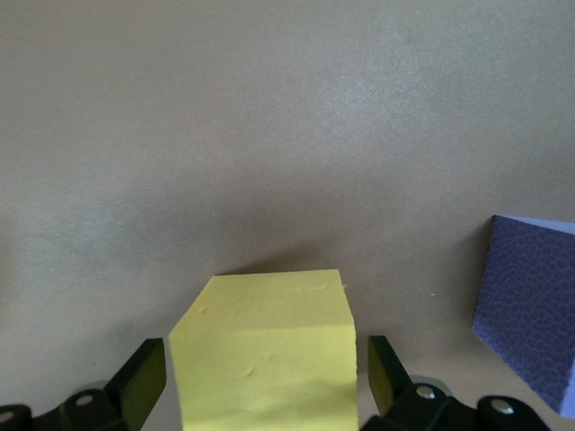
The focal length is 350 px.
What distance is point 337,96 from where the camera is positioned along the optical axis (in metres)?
0.154

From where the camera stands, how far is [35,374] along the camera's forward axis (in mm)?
183

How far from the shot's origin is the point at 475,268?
16.3 cm

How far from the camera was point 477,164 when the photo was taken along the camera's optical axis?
156mm

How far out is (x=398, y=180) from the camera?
15.9 cm

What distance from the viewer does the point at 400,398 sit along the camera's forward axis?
0.337 ft

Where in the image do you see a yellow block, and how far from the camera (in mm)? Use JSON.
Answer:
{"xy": [265, 360], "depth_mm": 111}

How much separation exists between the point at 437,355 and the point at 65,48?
0.744ft

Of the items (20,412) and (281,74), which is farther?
(281,74)

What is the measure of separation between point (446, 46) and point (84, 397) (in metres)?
0.187

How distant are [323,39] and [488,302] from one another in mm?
138

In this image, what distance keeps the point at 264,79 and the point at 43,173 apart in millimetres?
114

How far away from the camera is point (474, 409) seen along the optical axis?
102mm

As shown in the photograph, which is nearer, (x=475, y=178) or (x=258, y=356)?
(x=258, y=356)

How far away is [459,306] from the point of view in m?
0.167

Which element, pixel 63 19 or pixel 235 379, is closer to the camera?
pixel 235 379

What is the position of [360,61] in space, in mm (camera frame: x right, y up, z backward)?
(31, 68, -151)

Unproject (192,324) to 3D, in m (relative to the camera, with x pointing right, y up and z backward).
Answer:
(-0.033, -0.037, -0.119)
